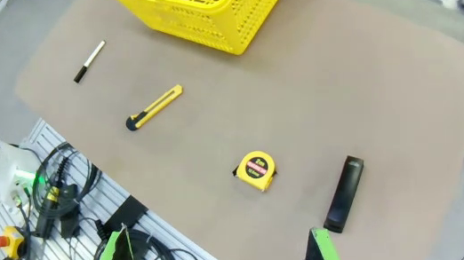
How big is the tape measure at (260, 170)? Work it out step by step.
True span ≈ 6.1 cm
Opposite edges: (242, 160), (273, 177)
Span in the image = √((273 - 242)² + (177 - 160)²) = 35 px
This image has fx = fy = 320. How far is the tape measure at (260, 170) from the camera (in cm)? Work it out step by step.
Distance = focal length × true span / span in the image = 320 × 6.1 / 35 = 55.8 cm
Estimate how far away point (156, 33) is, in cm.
77.0
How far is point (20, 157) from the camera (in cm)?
87.6
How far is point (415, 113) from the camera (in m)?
0.497
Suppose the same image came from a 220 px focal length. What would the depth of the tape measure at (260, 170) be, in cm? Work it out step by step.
Distance = focal length × true span / span in the image = 220 × 6.1 / 35 = 38.3 cm
